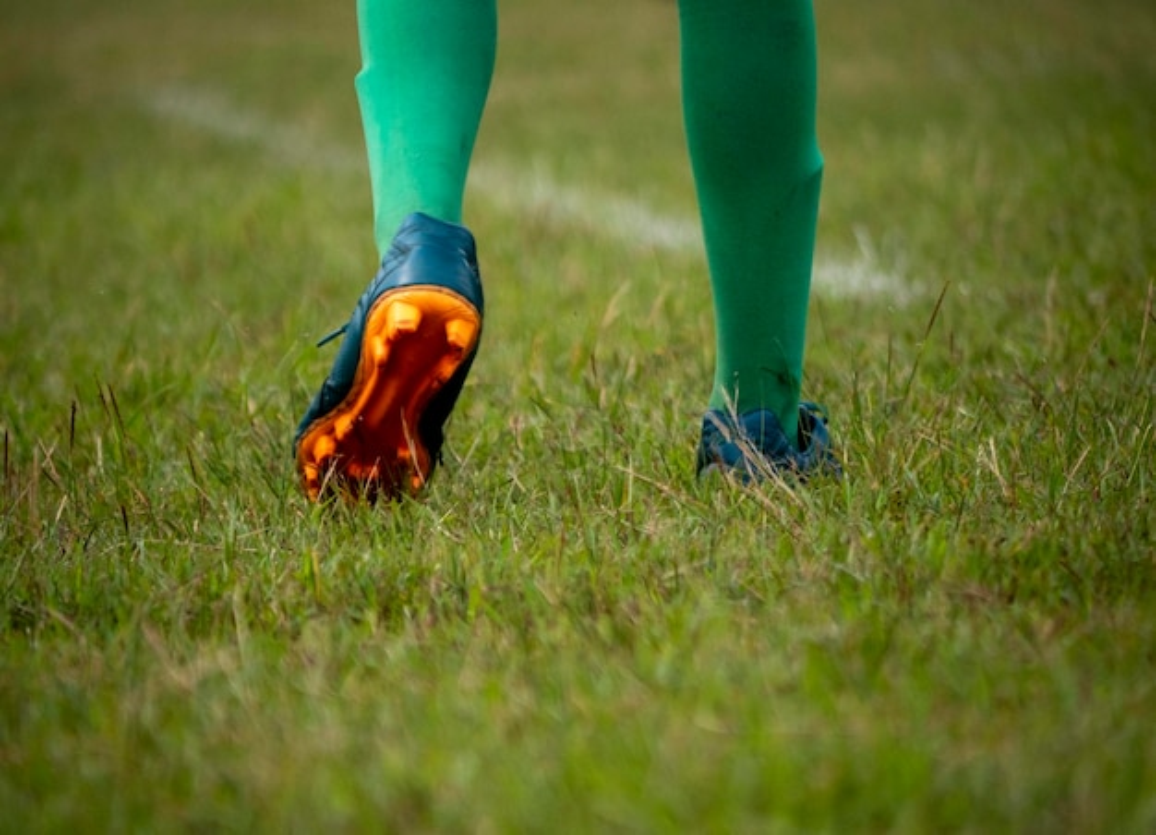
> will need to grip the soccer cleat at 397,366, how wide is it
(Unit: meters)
approx. 0.1 m
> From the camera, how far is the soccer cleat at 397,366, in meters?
approx. 1.5 m
